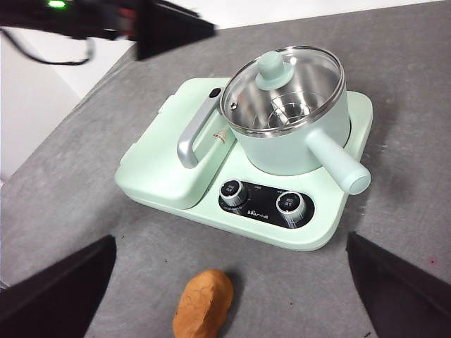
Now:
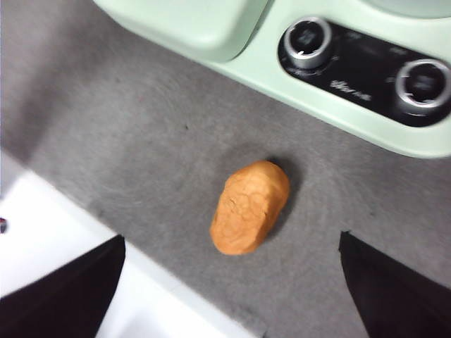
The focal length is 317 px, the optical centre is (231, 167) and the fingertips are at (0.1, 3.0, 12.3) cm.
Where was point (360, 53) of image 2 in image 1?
[260, 195]
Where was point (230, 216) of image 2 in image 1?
[186, 308]
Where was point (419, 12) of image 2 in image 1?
[285, 173]
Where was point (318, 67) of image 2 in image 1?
[240, 204]
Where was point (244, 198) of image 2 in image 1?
[196, 293]
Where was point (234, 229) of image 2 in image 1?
[188, 317]
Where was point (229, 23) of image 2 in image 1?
[189, 183]
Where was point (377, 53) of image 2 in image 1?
[268, 193]
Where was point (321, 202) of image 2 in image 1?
[257, 300]
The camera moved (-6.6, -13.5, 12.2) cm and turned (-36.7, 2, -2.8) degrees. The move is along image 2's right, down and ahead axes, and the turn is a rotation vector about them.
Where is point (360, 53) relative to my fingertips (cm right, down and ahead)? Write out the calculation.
Match in image 1: (260, 195)
Lens distortion: small
Corrected for the turn = (260, 195) rotated by (36.7, -2, 2.8) degrees = (256, -27)
Shift in x = 256 − 360 = -104 px
Pixels from centre = 256 − 231 = 25 px
Depth = (focal length × move right − pixels from centre × move ahead) / shift = (317 × (-6.6) − 25 × 12.2) / (-104) = (-2092.2 − 305) / (-104) = -2397.2 / (-104) = 23.0 cm
Right of the camera = (x − centre x) × depth / focal length = (360 − 231) × 23.0 / 317 = 9.4 cm
Down from the camera = (y − centre y) × depth / focal length = (53 − 167) × 23.0 / 317 = -8.3 cm
From the fingertips = (right, down, depth) − fingertips = (9.4, -8.3, 23.0) − (0.1, 3.0, 12.3) = (9.3, -11.3, 10.7) cm
Would closing now pinch that exact spot? no
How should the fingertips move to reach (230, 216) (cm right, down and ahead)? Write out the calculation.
Match in image 1: (186, 308)
Lens distortion: small
Corrected for the turn = (186, 308) rotated by (36.7, -2, 2.8) degrees = (176, 93)
Shift in y = 93 − 216 = -123 px
Pixels from centre = 93 − 167 = -74 px
Depth = (focal length × move down − pixels from centre × move ahead) / shift = (317 × (-13.5) − (-74) × 12.2) / (-123) = (-4279.5 − (-902.8)) / (-123) = -3376.7 / (-123) = 27.5 cm
Right of the camera = (x − centre x) × depth / focal length = (230 − 231) × 27.5 / 317 = -0.1 cm
Down from the camera = (y − centre y) × depth / focal length = (216 − 167) × 27.5 / 317 = 4.3 cm
From the fingertips = (right, down, depth) − fingertips = (-0.1, 4.3, 27.5) − (0.1, 3.0, 12.3) = (-0.2, 1.3, 15.2) cm
Would closing now pinch that exact spot? no
